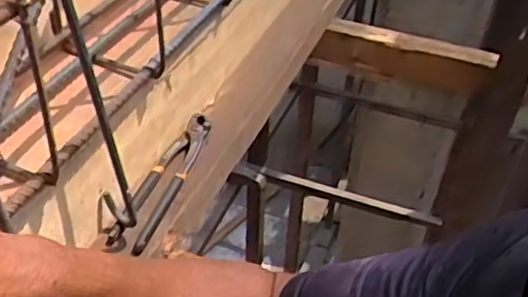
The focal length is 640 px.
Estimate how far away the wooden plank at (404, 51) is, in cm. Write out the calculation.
Edges: (321, 38), (491, 75)
Physical size: about 30.9 cm
Size in the image = sqrt((491 - 321)^2 + (75 - 38)^2) = 174 px
Depth = focal length * physical size / size in the image = 640 * 30.9 / 174 = 113.7 cm
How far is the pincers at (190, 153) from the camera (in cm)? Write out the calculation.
Edges: (210, 122), (112, 250)
Physical size: about 18.3 cm
Size in the image = sqrt((210 - 112)^2 + (250 - 122)^2) = 161 px
Depth = focal length * physical size / size in the image = 640 * 18.3 / 161 = 72.7 cm
